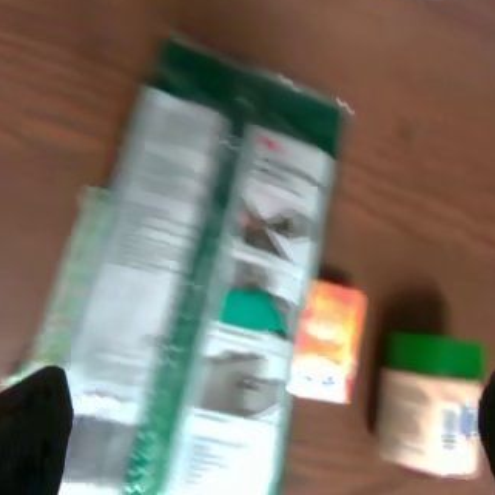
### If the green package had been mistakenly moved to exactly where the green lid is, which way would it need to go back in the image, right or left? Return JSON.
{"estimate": "left"}

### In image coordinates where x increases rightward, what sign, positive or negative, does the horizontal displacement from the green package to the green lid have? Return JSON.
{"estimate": "positive"}

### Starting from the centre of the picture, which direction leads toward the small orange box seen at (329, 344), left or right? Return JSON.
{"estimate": "right"}

